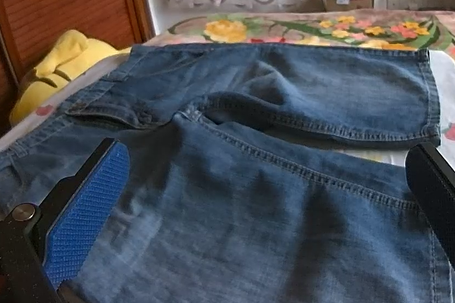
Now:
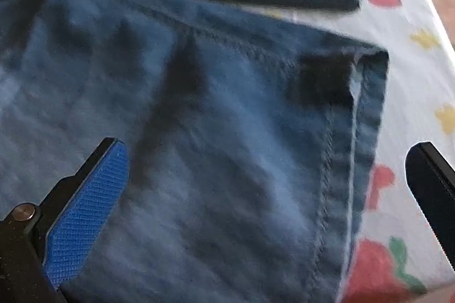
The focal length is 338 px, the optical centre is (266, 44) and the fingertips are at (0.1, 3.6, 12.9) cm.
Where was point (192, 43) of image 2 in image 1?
[322, 189]
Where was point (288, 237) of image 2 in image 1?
out of view
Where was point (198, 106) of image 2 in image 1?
[342, 241]
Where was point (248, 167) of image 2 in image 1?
[383, 279]
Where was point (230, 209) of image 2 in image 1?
out of view
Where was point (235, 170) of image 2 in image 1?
[375, 282]
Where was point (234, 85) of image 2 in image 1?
[363, 221]
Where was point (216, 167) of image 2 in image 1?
[362, 282]
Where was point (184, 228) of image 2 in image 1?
out of view
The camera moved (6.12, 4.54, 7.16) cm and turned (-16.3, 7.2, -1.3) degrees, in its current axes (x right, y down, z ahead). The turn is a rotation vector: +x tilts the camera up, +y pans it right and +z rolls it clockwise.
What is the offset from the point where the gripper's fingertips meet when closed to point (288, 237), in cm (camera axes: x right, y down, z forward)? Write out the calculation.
In image 1: out of view, so can't triangulate
Estimated depth ≈ 13.2 cm
Right of the camera ≈ 1.0 cm
Down from the camera ≈ 8.5 cm
From the fingertips = (right, down, depth) - fingertips = (1.0, 8.5, 13.2) - (0.1, 3.6, 12.9) = (0.9, 4.9, 0.3) cm
Between the fingers? no
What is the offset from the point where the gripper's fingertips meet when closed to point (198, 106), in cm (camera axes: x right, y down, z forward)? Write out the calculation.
In image 1: (342, 241)
Lens distortion: too large to triangulate
Estimated depth ≈ 18.2 cm
Right of the camera ≈ -3.8 cm
Down from the camera ≈ 3.4 cm
From the fingertips = (right, down, depth) - fingertips = (-3.8, 3.4, 18.2) - (0.1, 3.6, 12.9) = (-3.9, -0.2, 5.3) cm
Between the fingers? no
